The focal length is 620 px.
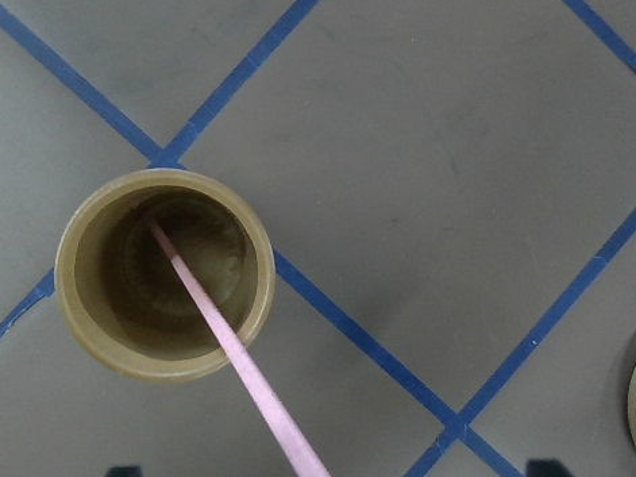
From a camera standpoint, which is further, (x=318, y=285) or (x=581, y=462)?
(x=581, y=462)

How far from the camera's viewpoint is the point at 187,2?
0.358 metres

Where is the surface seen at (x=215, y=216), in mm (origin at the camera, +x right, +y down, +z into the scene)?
(-58, -12, 350)

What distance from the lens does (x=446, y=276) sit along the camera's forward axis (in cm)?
38.6

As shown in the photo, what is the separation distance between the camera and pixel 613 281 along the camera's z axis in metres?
0.402

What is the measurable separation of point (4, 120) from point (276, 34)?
0.163 metres

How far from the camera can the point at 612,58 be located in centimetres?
39.7

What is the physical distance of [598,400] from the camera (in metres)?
0.403

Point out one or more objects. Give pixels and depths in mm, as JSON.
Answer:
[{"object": "pink chopstick", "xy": [255, 379], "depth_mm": 214}]

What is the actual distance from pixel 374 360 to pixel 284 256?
84 millimetres

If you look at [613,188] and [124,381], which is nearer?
[124,381]

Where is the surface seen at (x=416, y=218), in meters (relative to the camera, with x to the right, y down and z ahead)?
(0.060, -0.012, 0.382)

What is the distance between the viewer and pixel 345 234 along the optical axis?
14.80 inches

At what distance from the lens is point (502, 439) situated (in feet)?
1.294

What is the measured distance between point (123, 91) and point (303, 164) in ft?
0.366

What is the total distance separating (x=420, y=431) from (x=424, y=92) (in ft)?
0.679

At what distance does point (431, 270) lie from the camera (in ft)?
1.261
